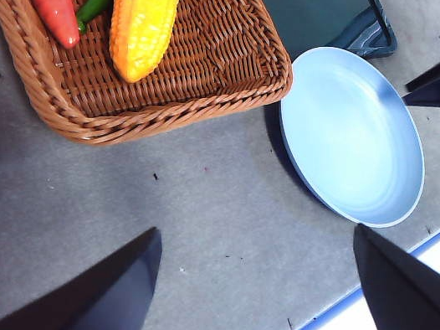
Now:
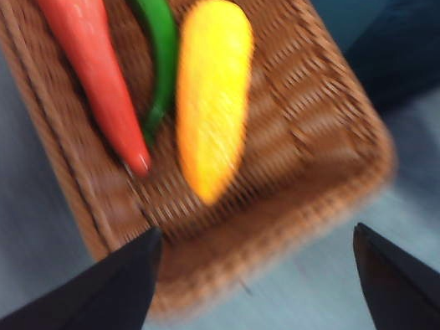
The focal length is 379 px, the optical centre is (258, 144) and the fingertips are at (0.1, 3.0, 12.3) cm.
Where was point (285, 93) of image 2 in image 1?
[209, 25]
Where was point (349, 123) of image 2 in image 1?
[260, 48]
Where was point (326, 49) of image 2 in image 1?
out of view
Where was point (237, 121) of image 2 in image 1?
[167, 16]
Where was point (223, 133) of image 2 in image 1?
[153, 19]
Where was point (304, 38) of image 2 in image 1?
out of view
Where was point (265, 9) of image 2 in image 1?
out of view
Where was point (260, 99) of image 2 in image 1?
[186, 28]
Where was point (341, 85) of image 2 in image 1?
[258, 19]
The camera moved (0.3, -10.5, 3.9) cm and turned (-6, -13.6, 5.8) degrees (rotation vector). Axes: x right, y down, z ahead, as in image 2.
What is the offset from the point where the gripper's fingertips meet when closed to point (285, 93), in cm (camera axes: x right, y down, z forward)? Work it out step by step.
Same point in image 1: (209, 25)
Lens distortion: small
With the camera's turn undone = (209, 25) rotated by (6, 13.6, -5.8) degrees = (285, -18)
Shift in y = -18 − 93 = -111 px
Pixels from centre = -18 − 144 = -162 px
Depth = (focal length × move down − pixels from centre × move ahead) ÷ shift = (379 × (-10.5) − (-162) × 3.9) ÷ (-111) = (-3979.5 − (-631.8)) ÷ (-111) = -3347.7 ÷ (-111) = 30.2 cm
Right of the camera = (x − centre x) × depth ÷ focal length = (285 − 258) × 30.2 ÷ 379 = 2.2 cm
Down from the camera = (y − centre y) × depth ÷ focal length = (93 − 144) × 30.2 ÷ 379 = -4.1 cm
From the fingertips = (right, down, depth) − fingertips = (2.2, -4.1, 30.2) − (0.1, 3.0, 12.3) = (2.1, -7.1, 17.9) cm
Between the fingers? no
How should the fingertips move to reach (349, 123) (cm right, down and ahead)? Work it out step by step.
Same point in image 1: (260, 48)
Lens distortion: small
With the camera's turn undone = (260, 48) rotated by (6, 13.6, -5.8) degrees = (341, -3)
Shift in y = -3 − 123 = -126 px
Pixels from centre = -3 − 144 = -147 px
Depth = (focal length × move down − pixels from centre × move ahead) ÷ shift = (379 × (-10.5) − (-147) × 3.9) ÷ (-126) = (-3979.5 − (-573.3)) ÷ (-126) = -3406.2 ÷ (-126) = 27.0 cm
Right of the camera = (x − centre x) × depth ÷ focal length = (349 − 258) × 27.0 ÷ 379 = 6.5 cm
Down from the camera = (y − centre y) × depth ÷ focal length = (123 − 144) × 27.0 ÷ 379 = -1.5 cm
From the fingertips = (right, down, depth) − fingertips = (6.5, -1.5, 27.0) − (0.1, 3.0, 12.3) = (6.4, -4.5, 14.7) cm
Between the fingers? no
